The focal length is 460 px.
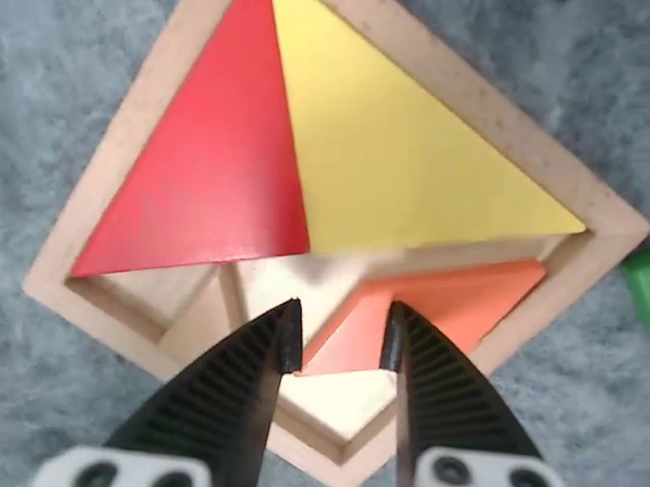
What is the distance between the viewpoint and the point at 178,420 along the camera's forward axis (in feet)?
0.270

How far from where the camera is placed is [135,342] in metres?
0.138

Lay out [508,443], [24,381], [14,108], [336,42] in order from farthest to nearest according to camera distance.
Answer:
[24,381] > [14,108] > [336,42] > [508,443]

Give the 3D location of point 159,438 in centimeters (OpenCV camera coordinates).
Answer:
(-2.7, 3.4, 7.8)

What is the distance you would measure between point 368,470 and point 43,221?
120 millimetres

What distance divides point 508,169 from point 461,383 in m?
0.047

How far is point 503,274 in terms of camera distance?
0.112 m

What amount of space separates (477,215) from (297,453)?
9.4 centimetres

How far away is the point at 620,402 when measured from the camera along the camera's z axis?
12.8cm

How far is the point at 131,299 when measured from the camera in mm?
135

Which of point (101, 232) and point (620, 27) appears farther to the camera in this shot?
point (101, 232)

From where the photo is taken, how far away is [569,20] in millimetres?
95

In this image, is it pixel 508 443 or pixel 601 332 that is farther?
pixel 601 332

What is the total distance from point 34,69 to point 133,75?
2.6 centimetres

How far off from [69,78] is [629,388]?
0.167 metres

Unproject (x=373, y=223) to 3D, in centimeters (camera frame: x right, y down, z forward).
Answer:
(1.3, -0.3, 11.1)

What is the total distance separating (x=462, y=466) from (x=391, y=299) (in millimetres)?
51

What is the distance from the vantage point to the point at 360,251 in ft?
0.396

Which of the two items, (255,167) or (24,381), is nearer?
(255,167)

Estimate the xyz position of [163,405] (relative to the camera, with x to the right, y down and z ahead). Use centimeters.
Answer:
(-2.9, 3.1, 8.5)

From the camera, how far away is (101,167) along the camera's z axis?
0.117 m

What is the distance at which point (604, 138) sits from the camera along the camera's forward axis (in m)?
0.103

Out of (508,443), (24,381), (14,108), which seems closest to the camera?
(508,443)
